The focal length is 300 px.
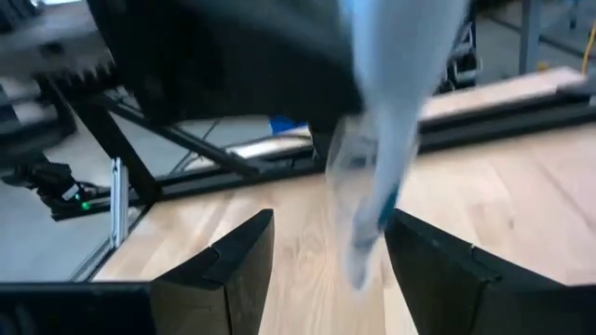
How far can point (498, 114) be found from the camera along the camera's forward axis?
416 millimetres

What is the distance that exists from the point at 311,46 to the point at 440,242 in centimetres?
5.7

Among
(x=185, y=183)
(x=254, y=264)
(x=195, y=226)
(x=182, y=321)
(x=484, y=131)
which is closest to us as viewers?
(x=182, y=321)

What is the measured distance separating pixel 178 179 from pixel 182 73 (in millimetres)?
539

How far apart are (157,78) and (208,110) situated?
0.065 ft

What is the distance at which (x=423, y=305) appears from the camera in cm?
8.0

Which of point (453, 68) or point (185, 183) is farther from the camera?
point (453, 68)

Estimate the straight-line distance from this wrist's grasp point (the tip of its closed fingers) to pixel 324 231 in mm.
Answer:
265

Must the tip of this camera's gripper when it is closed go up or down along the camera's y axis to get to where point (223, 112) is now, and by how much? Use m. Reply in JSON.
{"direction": "up", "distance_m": 0.035}

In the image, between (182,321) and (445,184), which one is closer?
(182,321)

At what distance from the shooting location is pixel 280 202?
44.9cm

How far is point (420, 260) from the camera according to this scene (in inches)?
3.17

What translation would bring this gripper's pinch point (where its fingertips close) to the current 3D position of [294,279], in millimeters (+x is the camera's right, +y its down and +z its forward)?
(-15, 99, 212)

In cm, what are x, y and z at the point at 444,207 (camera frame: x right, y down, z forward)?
(16.1, 4.3, 33.3)

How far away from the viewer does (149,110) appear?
9.8 centimetres

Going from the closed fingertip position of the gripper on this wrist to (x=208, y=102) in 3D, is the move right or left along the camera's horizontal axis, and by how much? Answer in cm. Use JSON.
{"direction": "left", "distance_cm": 3.7}

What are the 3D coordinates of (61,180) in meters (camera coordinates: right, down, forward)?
(-0.507, 0.025, 0.639)

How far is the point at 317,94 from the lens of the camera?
6.4 centimetres

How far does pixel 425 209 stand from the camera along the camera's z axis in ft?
1.120

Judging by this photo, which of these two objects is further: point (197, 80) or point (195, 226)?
point (195, 226)

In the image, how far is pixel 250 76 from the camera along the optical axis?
0.072m

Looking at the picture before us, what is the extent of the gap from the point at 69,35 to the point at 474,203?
1.176 ft

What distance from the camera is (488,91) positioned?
49.9cm

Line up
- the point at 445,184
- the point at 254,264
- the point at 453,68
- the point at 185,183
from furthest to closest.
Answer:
the point at 453,68
the point at 185,183
the point at 445,184
the point at 254,264

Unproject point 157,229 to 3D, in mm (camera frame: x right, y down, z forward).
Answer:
(-235, 100, 500)

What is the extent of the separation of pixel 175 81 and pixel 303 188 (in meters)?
0.372

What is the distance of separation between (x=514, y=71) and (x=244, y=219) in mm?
2537
